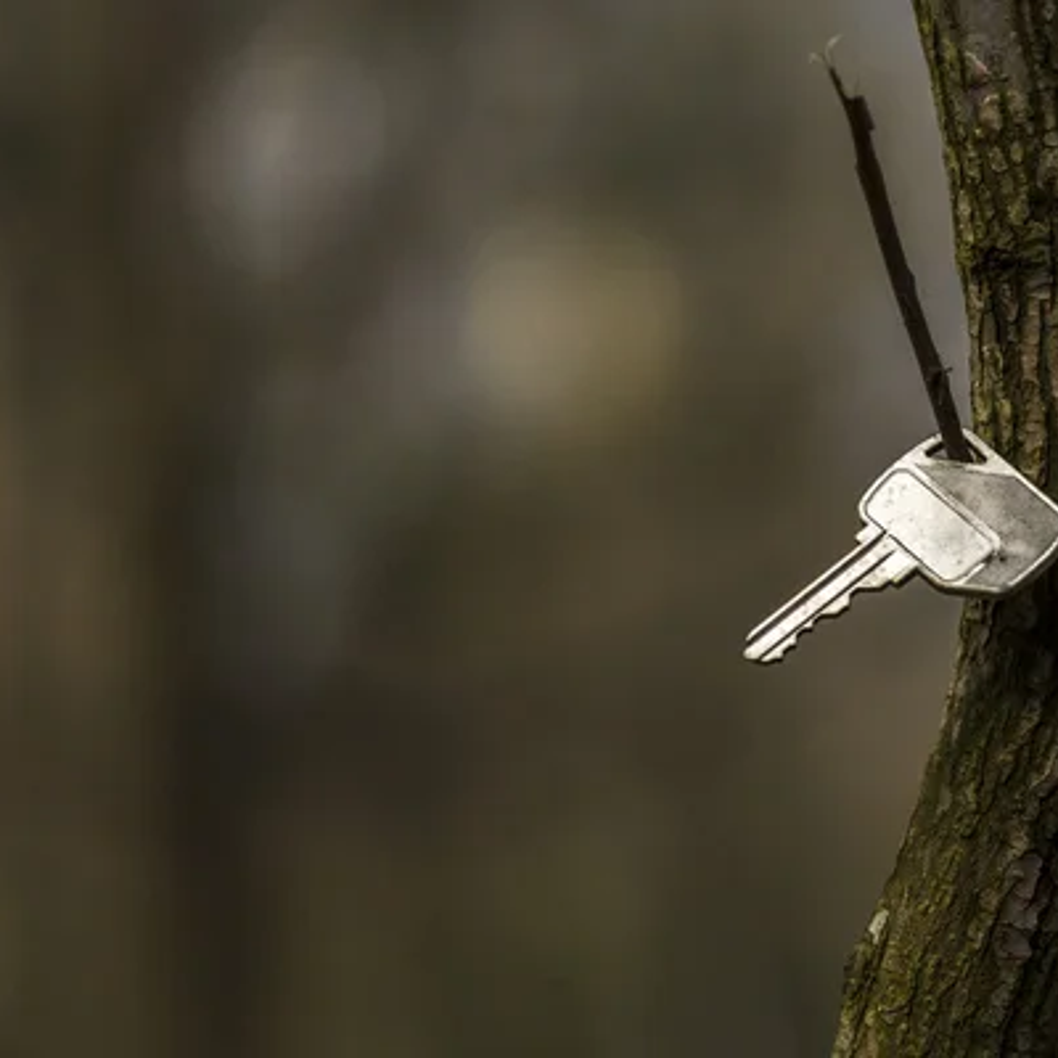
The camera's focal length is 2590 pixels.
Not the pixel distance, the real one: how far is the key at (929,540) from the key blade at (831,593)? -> Around 18 millimeters.
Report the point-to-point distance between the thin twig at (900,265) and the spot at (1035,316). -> About 46 millimeters.
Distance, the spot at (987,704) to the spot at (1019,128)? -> Estimated: 94 millimeters.
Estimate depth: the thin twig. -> 382 millimeters, roughly.
